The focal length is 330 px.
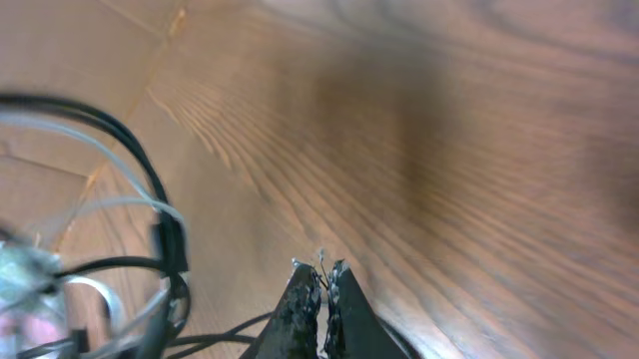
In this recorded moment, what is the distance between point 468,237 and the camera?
21.5 centimetres

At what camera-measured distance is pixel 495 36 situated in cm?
24.8

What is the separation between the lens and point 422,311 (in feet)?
0.715

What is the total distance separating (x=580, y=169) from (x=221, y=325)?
0.337 m

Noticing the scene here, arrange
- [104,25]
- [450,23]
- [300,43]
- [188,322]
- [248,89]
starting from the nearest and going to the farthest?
[450,23] < [188,322] < [300,43] < [248,89] < [104,25]

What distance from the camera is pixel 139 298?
1.527ft

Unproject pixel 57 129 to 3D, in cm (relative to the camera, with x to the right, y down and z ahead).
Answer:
(-57.9, -10.9, 71.7)

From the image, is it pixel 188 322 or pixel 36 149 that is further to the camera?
pixel 36 149

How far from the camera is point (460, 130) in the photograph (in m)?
0.242

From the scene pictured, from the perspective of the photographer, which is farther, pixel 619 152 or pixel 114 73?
pixel 114 73

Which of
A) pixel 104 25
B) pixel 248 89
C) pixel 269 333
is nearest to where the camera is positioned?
pixel 269 333

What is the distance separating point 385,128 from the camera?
286 mm

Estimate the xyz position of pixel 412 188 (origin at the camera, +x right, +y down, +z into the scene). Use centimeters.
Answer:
(7.5, 0.9, 25.1)

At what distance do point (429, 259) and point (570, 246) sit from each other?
80mm

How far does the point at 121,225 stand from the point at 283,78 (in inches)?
16.69

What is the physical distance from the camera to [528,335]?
7.04 inches

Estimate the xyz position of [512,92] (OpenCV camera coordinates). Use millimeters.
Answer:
(138, -60, 226)

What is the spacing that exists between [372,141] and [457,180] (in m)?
0.085

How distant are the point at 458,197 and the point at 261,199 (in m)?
0.211

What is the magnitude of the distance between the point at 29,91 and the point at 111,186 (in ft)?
0.828

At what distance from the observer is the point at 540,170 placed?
7.88 inches

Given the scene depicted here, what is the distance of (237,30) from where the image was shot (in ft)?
1.779

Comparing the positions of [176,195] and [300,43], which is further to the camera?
[176,195]
